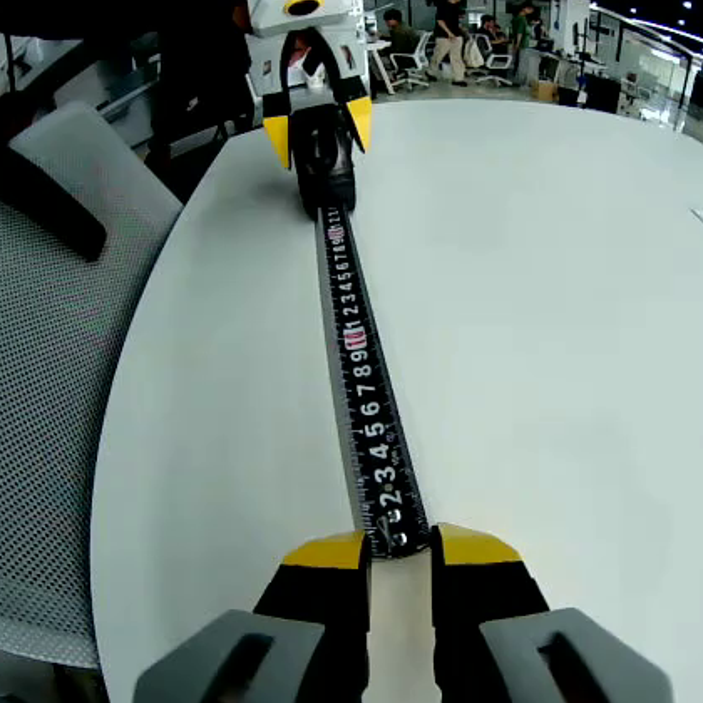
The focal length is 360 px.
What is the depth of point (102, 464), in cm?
15.1
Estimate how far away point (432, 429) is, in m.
0.16
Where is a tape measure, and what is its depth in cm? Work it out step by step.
Position in the image: (365, 405)
Endpoints: (336, 389), (388, 375)
Size in pixels = sqrt((388 - 336)^2 + (389 - 375)^2) = 54 px
Actual size: about 2.5 cm
Depth = focal length * actual size / size in pixels = 360 * 2.5 / 54 = 16.7 cm
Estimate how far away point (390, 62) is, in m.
3.07
